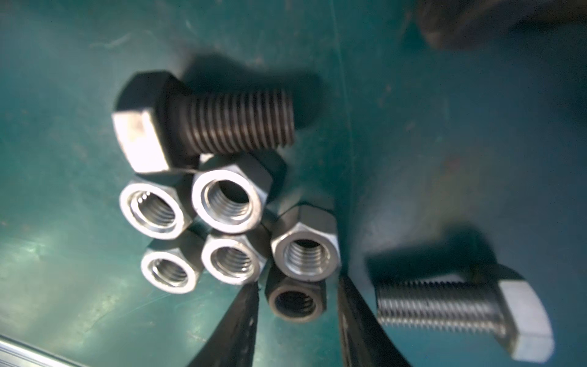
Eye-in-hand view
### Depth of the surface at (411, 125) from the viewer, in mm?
60 millimeters, roughly.

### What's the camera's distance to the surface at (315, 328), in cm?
Estimated at 10.9 centimeters.

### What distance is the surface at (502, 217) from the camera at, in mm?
70 millimeters.

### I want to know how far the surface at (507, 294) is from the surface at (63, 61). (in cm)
I get 15.8 centimeters.

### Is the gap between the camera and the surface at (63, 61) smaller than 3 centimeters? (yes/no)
no

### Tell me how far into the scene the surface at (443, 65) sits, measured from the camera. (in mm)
That's 53 millimeters.

